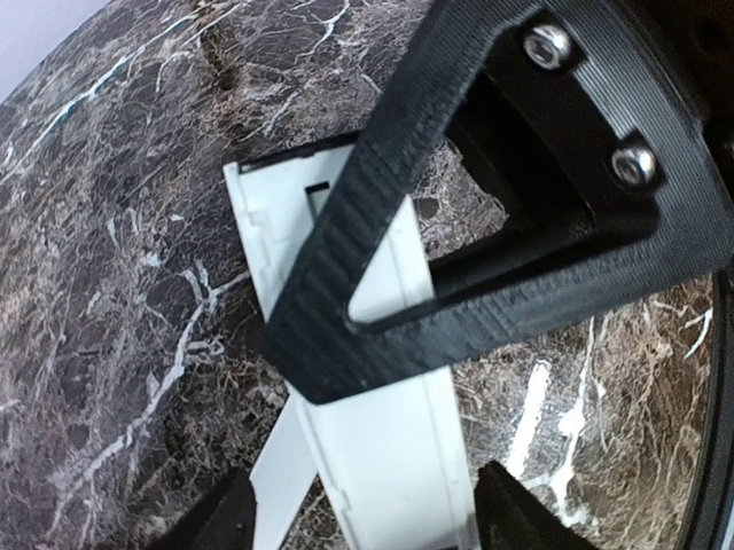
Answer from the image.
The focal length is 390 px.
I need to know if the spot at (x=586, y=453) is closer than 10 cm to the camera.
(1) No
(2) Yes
(1)
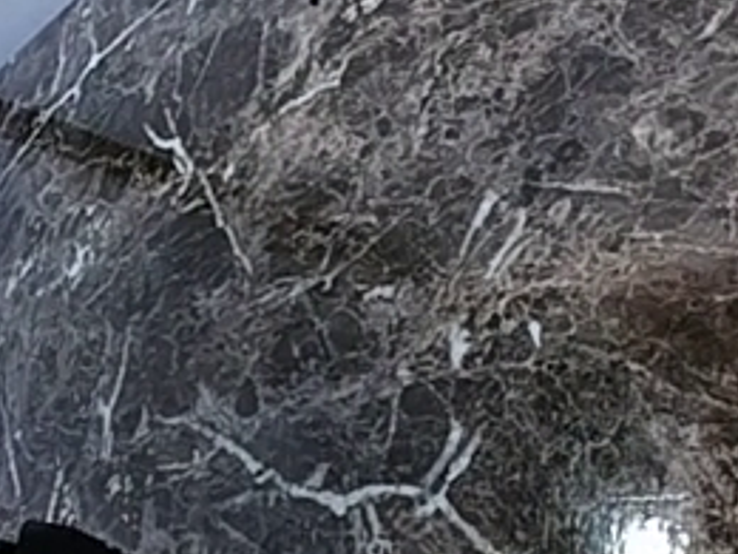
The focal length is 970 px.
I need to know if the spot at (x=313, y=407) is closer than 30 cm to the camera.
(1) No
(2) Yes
(1)
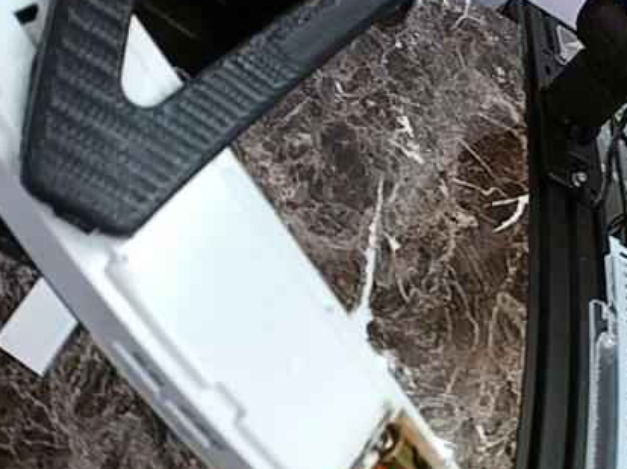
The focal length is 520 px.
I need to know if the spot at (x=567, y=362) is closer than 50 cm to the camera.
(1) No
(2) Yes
(2)
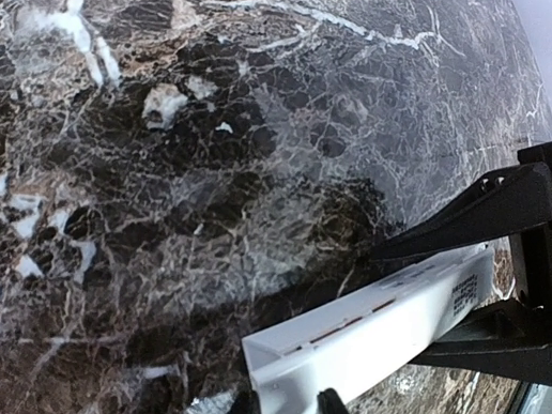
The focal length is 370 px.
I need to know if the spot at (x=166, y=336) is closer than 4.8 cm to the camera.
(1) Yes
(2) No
(2)
